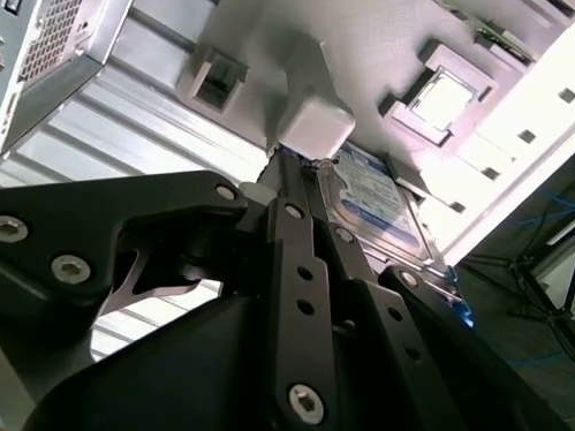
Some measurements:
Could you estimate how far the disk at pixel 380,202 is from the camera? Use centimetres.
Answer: 29.9 cm.
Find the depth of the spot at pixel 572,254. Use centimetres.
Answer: 131.0 cm.
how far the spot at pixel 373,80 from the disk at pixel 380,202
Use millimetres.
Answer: 101 mm.
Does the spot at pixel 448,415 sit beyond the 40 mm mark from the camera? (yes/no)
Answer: Yes.
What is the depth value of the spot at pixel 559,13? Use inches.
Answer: 11.7 in.
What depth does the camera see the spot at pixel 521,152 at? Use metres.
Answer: 0.386 m.
